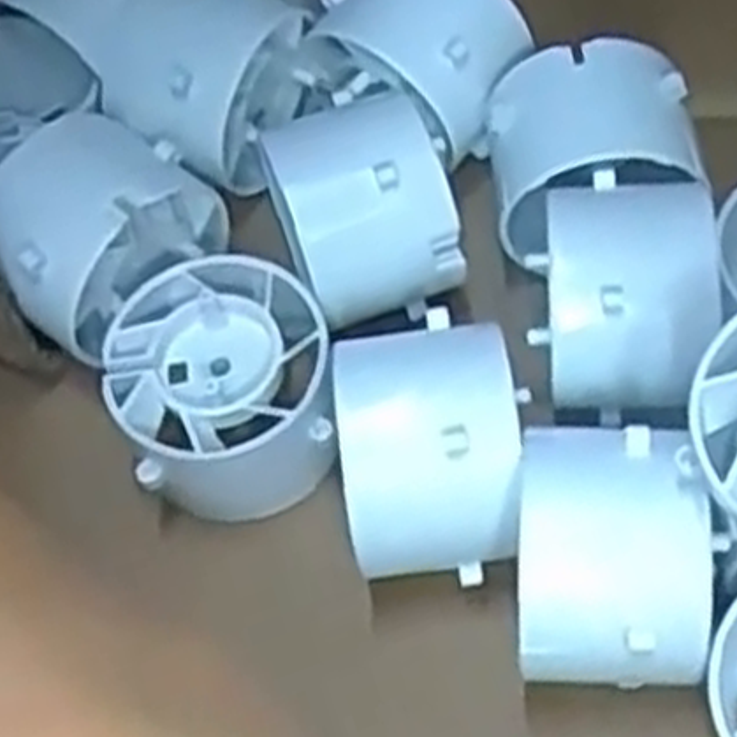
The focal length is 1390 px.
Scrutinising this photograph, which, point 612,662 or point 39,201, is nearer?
point 612,662

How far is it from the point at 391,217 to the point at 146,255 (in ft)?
0.190

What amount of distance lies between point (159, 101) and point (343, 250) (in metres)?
0.059

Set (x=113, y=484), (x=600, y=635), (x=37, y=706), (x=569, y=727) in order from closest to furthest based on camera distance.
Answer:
(x=37, y=706), (x=600, y=635), (x=569, y=727), (x=113, y=484)

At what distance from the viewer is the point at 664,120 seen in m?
0.302

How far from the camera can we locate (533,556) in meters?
0.262

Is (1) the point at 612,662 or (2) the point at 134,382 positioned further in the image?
(2) the point at 134,382

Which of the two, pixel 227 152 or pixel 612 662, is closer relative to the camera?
pixel 612 662

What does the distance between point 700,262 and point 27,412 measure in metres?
0.164

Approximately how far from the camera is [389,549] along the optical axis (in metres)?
0.287

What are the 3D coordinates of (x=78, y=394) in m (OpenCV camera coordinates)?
(-0.069, 0.006, 0.339)

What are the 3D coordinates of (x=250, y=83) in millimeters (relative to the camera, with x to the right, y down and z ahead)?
(-28, -68, 328)

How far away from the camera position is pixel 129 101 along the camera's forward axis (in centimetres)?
32.9

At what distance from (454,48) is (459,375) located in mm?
81

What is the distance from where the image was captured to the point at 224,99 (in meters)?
0.320

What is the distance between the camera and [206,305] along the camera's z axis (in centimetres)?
30.7

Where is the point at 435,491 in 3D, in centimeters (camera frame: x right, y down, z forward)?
(1.4, 2.4, 28.0)

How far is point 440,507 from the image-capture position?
281 mm

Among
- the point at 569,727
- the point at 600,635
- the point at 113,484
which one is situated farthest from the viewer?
the point at 113,484

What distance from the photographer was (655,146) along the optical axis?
29.5 cm

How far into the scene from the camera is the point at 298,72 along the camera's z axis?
1.122 ft

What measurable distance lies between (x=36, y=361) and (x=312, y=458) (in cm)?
7.5
